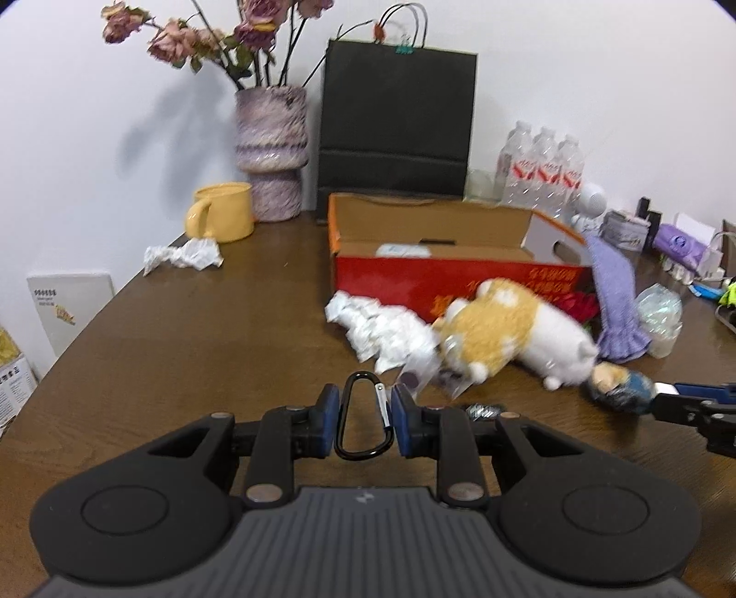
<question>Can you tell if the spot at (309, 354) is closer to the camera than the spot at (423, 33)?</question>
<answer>Yes</answer>
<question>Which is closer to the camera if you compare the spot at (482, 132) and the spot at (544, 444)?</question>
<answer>The spot at (544, 444) is nearer.</answer>
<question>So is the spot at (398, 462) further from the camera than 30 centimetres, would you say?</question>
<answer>No</answer>
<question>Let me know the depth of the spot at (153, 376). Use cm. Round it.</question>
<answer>Approximately 23 centimetres.</answer>
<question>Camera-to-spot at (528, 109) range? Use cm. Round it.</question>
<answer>Its depth is about 57 centimetres.</answer>
